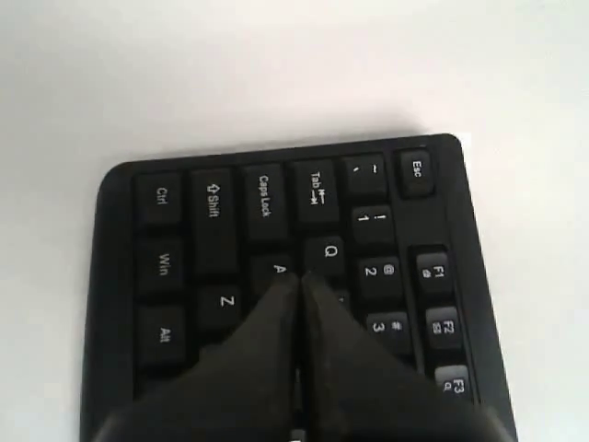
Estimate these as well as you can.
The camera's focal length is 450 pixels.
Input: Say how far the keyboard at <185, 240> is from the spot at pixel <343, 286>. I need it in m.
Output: 0.06 m
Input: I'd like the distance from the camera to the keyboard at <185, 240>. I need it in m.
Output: 0.16 m
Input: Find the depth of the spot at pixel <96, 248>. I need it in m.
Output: 0.17 m
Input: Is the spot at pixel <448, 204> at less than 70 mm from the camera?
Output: no
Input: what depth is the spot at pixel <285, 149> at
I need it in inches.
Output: 7 in
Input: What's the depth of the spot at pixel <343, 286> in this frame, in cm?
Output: 16 cm
